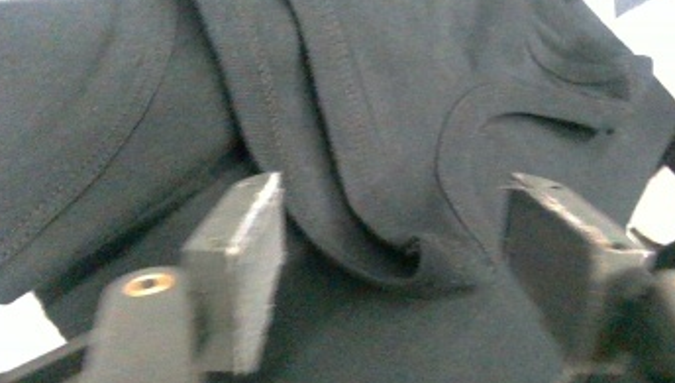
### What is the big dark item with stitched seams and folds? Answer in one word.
Garment

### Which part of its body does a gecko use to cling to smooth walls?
Its toe pads

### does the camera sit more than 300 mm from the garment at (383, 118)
No

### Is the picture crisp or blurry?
It is rather blurry, especially around the gripper fingers at the bottom.

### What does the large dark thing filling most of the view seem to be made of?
Woven or knitted fabric

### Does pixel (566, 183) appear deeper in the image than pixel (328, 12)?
Yes

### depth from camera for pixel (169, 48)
Around 128 mm

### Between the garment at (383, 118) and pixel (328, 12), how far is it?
Around 43 mm

